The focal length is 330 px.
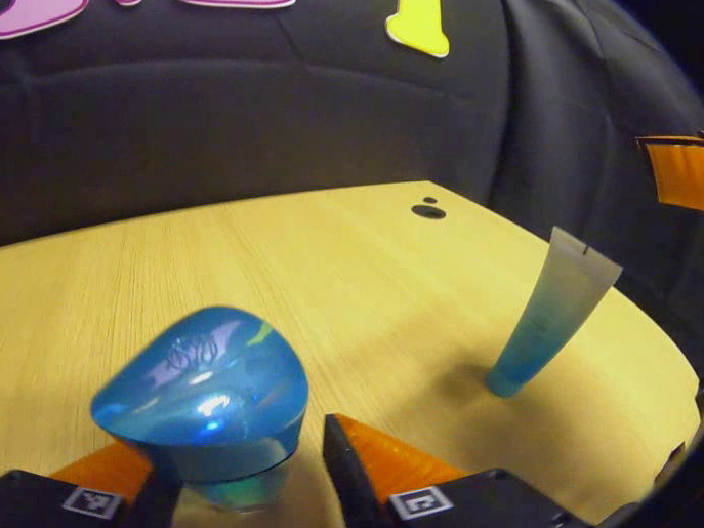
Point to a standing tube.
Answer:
(553, 313)

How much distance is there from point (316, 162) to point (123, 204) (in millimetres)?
295

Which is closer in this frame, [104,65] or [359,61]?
[104,65]

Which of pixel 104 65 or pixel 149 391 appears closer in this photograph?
pixel 149 391

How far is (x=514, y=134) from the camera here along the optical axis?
70.1 centimetres

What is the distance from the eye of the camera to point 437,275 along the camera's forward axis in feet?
1.19

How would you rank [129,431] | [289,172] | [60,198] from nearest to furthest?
[129,431] < [60,198] < [289,172]

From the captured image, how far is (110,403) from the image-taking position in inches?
2.31

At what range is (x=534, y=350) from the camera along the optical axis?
0.635 ft

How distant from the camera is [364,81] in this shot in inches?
17.20

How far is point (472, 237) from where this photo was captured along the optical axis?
18.20 inches

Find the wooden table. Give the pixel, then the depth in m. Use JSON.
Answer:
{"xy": [240, 267], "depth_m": 0.329}

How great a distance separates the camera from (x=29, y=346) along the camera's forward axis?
0.18 m

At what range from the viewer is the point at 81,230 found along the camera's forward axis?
0.35m

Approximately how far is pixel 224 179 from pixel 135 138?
0.478ft

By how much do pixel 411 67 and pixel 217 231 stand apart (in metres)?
0.44

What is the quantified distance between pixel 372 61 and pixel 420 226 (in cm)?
29.4

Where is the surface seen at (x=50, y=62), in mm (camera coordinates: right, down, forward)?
(-313, -279, 183)

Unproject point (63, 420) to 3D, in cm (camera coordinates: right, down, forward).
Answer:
(-18.7, 12.5, 13.6)

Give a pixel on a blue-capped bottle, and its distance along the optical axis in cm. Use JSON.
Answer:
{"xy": [203, 401], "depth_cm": 6.6}
